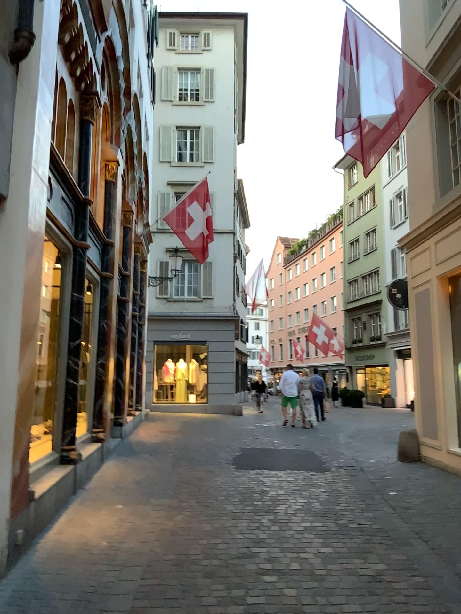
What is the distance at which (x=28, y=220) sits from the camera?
11.7 feet

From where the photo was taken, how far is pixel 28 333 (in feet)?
12.0

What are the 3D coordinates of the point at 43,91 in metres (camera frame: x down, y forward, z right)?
(-1.64, 4.00, -1.46)

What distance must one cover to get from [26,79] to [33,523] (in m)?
3.54

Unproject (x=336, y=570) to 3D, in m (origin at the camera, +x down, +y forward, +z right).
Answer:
(1.88, 3.56, 0.74)

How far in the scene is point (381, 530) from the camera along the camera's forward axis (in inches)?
173

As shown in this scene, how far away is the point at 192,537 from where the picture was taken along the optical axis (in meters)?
4.19

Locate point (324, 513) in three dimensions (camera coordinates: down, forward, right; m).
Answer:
(2.00, 4.81, 0.89)

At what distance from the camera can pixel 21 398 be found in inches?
144

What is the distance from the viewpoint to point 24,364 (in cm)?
364

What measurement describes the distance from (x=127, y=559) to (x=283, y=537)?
1262mm

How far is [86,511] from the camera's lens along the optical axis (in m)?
4.84

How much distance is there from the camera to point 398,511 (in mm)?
4953

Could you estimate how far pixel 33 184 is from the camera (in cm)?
362
